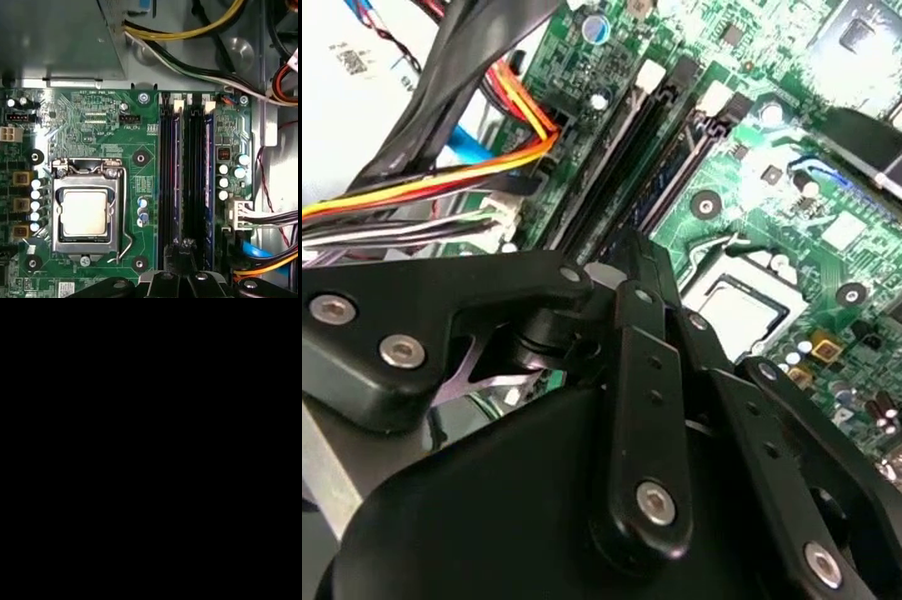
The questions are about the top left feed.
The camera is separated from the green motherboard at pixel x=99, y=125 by 8 inches.
